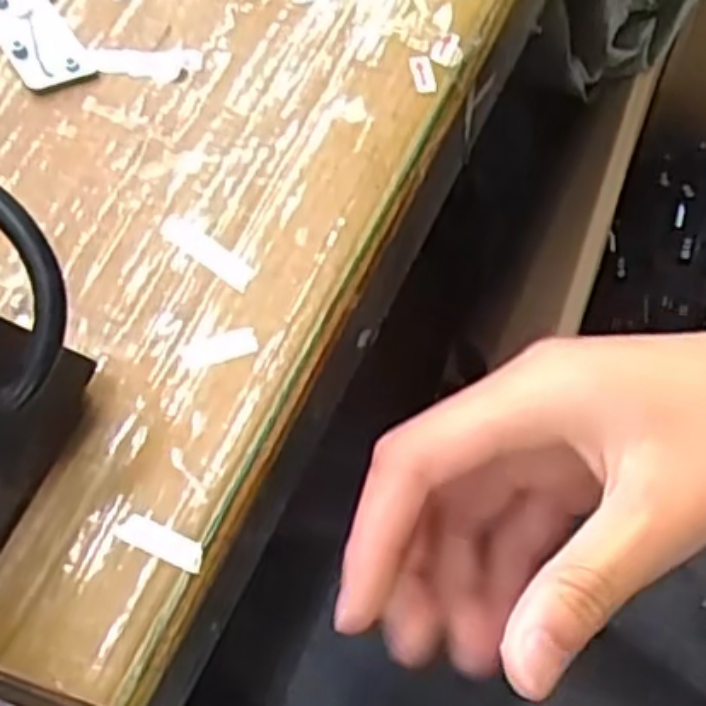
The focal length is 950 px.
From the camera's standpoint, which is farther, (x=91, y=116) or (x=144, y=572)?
(x=91, y=116)

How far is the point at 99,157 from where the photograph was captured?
0.789 ft

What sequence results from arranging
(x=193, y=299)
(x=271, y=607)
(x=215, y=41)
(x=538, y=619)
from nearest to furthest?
(x=538, y=619), (x=193, y=299), (x=215, y=41), (x=271, y=607)

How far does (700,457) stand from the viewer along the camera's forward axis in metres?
0.203

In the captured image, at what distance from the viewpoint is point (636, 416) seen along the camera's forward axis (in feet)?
0.681

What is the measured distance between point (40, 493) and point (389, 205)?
105 millimetres

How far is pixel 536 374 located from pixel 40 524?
0.372 feet

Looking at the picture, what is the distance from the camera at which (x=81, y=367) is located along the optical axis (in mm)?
213

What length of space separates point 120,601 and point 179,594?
12 mm

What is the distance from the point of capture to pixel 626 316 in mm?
798

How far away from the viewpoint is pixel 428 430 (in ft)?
0.711

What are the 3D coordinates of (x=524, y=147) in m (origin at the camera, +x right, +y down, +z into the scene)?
(0.133, -0.159, 0.742)

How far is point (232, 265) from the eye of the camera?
228 millimetres

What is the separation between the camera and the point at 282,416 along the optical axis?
219 mm

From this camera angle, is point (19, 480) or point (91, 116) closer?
point (19, 480)

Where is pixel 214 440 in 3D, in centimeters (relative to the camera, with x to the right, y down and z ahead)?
(-3.1, 2.0, 21.3)

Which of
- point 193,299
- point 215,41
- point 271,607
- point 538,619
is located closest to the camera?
point 538,619

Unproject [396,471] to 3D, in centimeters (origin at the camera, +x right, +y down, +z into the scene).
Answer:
(1.0, 2.7, 21.6)

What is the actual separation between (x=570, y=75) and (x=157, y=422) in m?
0.577

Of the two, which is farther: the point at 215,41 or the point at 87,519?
the point at 215,41

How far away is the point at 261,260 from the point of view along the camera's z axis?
0.229m

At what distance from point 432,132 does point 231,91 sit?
52 mm
